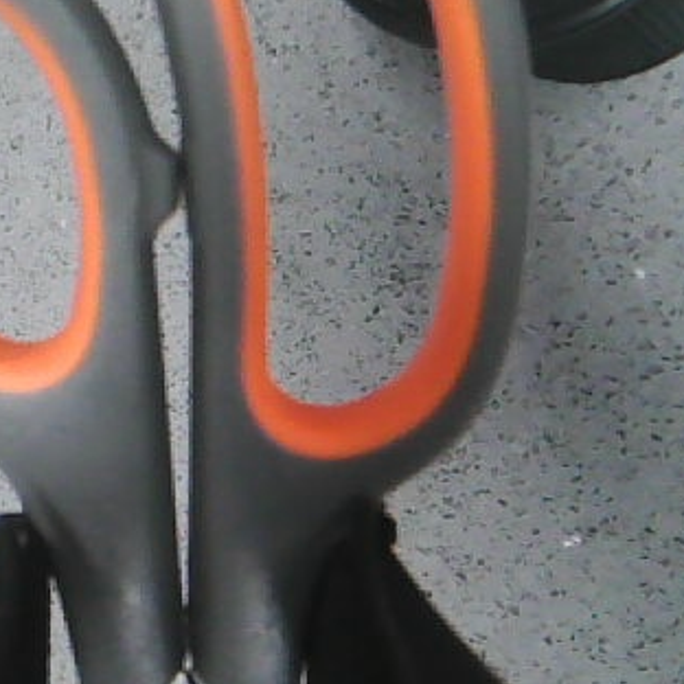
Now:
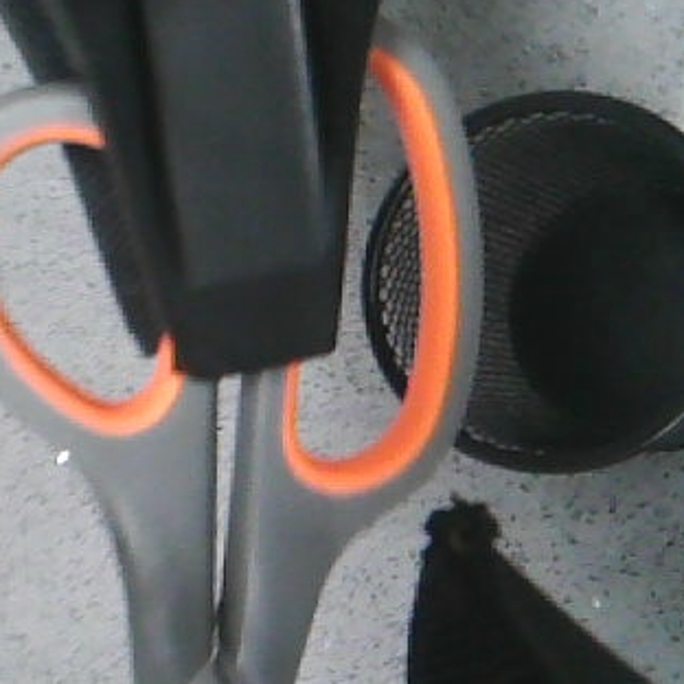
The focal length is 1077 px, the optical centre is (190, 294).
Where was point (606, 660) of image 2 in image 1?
on the gripper
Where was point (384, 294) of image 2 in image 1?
out of view
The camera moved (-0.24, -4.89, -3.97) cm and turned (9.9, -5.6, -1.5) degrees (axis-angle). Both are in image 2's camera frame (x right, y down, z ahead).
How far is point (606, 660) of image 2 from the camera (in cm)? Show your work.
Match in image 1: it moves with the camera, so can't triangulate
Depth ≈ 8.7 cm
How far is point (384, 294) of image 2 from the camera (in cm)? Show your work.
Match in image 1: out of view, so can't triangulate
Depth ≈ 28.2 cm
